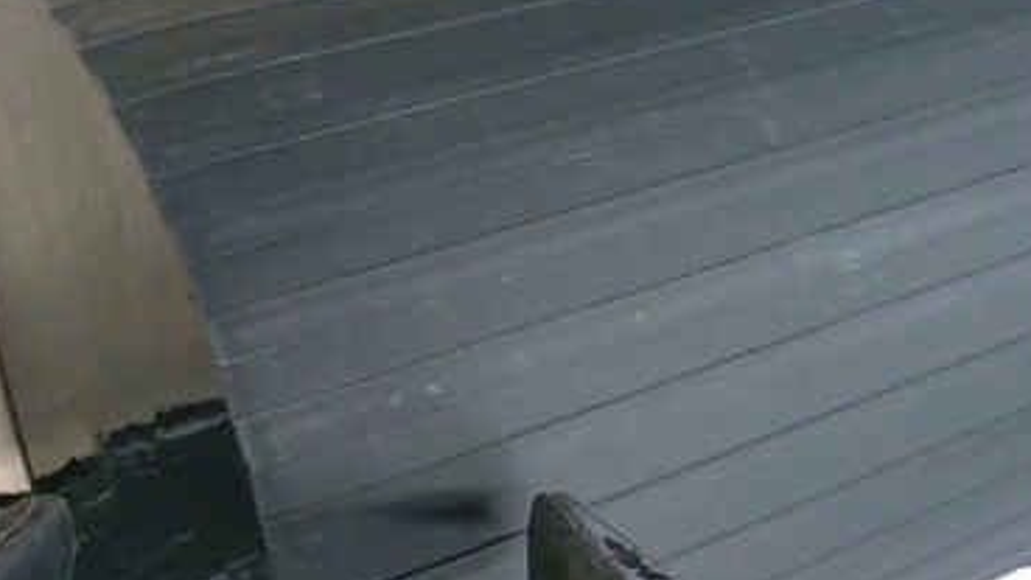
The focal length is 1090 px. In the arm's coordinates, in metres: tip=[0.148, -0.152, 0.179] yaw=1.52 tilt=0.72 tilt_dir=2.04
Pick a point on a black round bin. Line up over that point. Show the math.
Black round bin: at (757, 194)
Going straight down, the gripper lands at: (298, 515)
Error right in the picture: about 0.081 m
Error up in the picture: about 0.031 m
Picture right, in the arm's axes = (cos(yaw), sin(yaw)) = (cos(1.52), sin(1.52)) = (0.051, 0.999)
Picture up, in the arm's axes = (-sin(yaw), cos(yaw)) = (-0.999, 0.051)
Move = error right * picture right + error up * picture up = 0.081 * (0.051, 0.999) + 0.031 * (-0.999, 0.051) = (-0.027, 0.083) m
Target = tip + move = (0.148, -0.152) + (-0.027, 0.083) = (0.121, -0.069) m
Length of the move = sqrt((-0.027)^2 + 0.083^2) = 0.087 m
Lined up before moving (within 0.02 m)? 0.087 >= 0.02, so no
